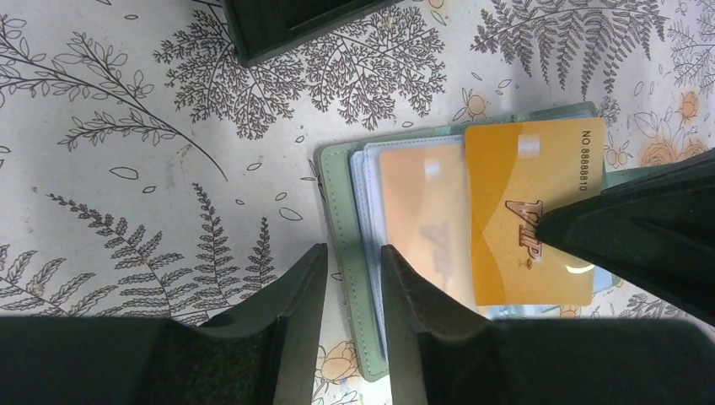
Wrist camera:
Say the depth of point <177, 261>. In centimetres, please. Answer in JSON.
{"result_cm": 13.1}
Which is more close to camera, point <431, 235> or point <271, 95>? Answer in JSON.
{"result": "point <271, 95>"}
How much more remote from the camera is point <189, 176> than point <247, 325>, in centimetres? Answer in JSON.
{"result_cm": 6.2}
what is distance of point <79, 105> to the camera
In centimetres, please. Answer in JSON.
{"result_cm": 11.8}
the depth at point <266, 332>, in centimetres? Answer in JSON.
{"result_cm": 6.1}
